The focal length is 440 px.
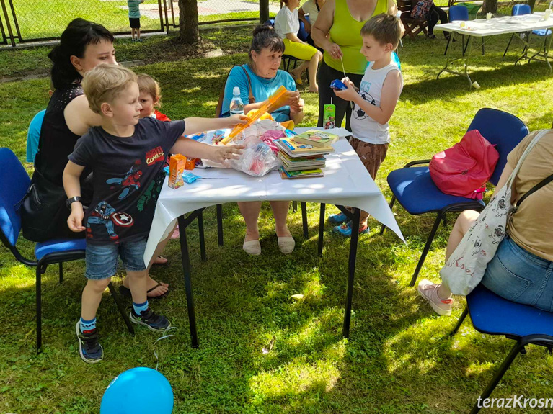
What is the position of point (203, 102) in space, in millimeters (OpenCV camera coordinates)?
(-1072, -1539, 6467)

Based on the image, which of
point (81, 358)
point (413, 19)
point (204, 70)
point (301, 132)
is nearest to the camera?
point (81, 358)

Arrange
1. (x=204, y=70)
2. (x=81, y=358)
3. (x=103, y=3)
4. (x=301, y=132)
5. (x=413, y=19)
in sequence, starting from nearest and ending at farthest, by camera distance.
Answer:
(x=81, y=358) < (x=301, y=132) < (x=204, y=70) < (x=413, y=19) < (x=103, y=3)

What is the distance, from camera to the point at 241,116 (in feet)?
8.57

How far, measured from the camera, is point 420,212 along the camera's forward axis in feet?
9.26

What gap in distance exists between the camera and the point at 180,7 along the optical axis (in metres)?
9.43

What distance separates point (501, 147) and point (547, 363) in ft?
4.40

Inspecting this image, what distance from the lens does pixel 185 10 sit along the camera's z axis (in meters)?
9.33

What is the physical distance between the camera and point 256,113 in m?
2.68

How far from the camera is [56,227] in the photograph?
95.6 inches

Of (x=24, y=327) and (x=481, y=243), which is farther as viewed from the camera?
(x=24, y=327)

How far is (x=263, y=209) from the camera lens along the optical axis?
4.05 m

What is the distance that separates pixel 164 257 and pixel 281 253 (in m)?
0.90

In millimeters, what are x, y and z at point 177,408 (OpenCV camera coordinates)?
(-494, 1009, 2195)

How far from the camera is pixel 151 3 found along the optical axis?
15135 millimetres

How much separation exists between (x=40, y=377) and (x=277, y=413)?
1283mm

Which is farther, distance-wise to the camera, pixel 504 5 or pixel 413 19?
pixel 504 5

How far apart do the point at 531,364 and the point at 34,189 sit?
2.92m

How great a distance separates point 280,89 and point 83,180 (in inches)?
52.6

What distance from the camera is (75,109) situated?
2294 millimetres

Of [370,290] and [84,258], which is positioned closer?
[84,258]

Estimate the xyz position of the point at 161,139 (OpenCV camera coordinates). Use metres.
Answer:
(-0.60, -0.36, 2.31)

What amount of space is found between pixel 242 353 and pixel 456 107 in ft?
17.4
